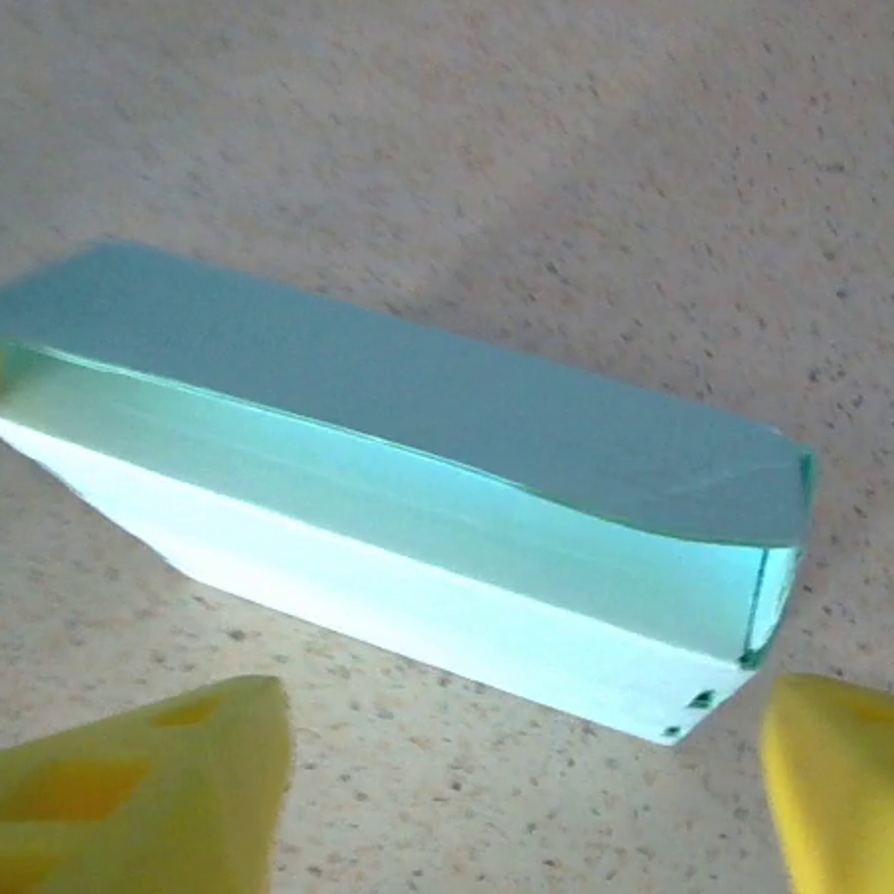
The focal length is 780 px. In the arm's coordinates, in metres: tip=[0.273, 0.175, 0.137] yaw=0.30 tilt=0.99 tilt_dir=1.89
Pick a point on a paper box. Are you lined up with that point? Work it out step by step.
Paper box: at (392, 442)
Where the gripper would land if it went straight down: (544, 801)
Error right in the picture ≈ -0.020 m
Error up in the picture ≈ 0.043 m
Picture right, in the arm's axes = (cos(yaw), sin(yaw)) = (cos(0.30), sin(0.30)) = (0.955, 0.296)
Picture up, in the arm's axes = (-sin(yaw), cos(yaw)) = (-0.296, 0.955)
Move = error right × picture right + error up × picture up = -0.020 × (0.955, 0.296) + 0.043 × (-0.296, 0.955) = (-0.032, 0.035) m
Goal = tip + move = (0.273, 0.175) + (-0.032, 0.035) = (0.241, 0.210) m
Distance to move = √((-0.032)² + 0.035²) = 0.047 m
Lined up (within 0.02 m)? 0.047 ≥ 0.02, so no
